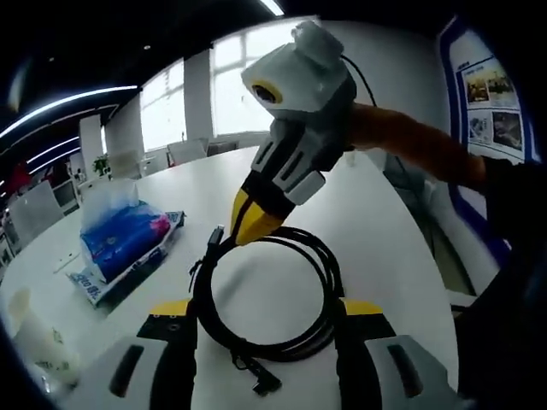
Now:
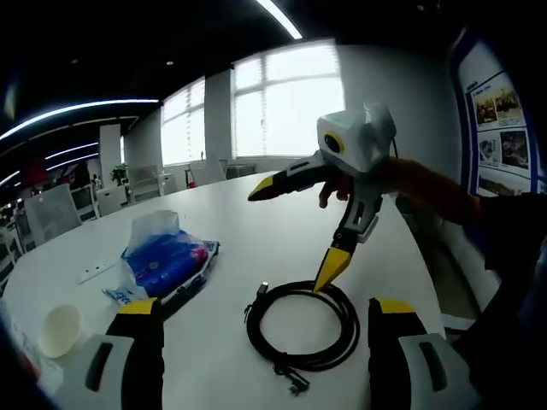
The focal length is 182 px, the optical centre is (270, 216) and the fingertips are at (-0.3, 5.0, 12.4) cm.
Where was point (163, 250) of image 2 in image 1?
[122, 224]
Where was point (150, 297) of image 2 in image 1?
[104, 275]
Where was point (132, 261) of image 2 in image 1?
[88, 238]
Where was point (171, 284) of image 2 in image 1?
[127, 260]
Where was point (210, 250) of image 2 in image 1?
[173, 221]
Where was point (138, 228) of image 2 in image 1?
[95, 202]
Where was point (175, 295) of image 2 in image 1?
[131, 272]
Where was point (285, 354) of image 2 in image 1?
[246, 342]
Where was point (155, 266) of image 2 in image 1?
[113, 241]
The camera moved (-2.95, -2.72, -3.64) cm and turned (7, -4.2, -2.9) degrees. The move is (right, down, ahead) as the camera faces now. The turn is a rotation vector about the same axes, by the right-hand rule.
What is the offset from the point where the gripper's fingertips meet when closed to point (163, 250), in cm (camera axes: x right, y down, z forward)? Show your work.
Same point in image 1: (122, 224)
Lens distortion: too large to triangulate
Depth by eye ≈ 23.4 cm
Right of the camera ≈ -16.0 cm
Down from the camera ≈ 5.0 cm
Offset = (right, down, depth) − fingertips = (-16.0, 5.0, 23.4) − (-0.3, 5.0, 12.4) = (-15.7, 0.0, 11.0) cm
Between the fingers? no
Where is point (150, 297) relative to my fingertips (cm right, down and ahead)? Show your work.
Same point in image 1: (104, 275)
Lens distortion: too large to triangulate
Depth by eye ≈ 17.0 cm
Right of the camera ≈ -14.7 cm
Down from the camera ≈ 9.9 cm
Offset = (right, down, depth) − fingertips = (-14.7, 9.9, 17.0) − (-0.3, 5.0, 12.4) = (-14.4, 4.9, 4.6) cm
Between the fingers? no
